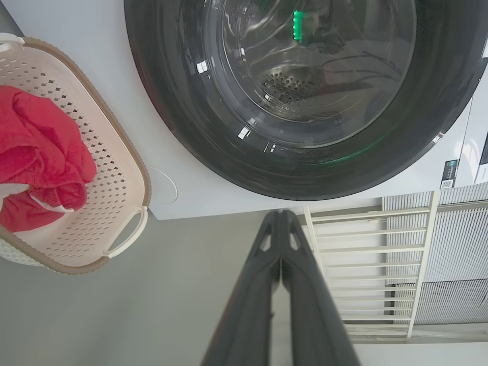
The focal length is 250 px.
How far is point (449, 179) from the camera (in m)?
0.443
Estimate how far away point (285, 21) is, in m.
0.364
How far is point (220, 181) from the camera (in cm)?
49.3
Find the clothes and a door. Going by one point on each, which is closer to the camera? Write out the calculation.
Clothes: at (9, 136), depth ≈ 26.0 cm
Door: at (442, 127), depth ≈ 33.7 cm
Depths: 26.0 < 33.7
Closer: clothes
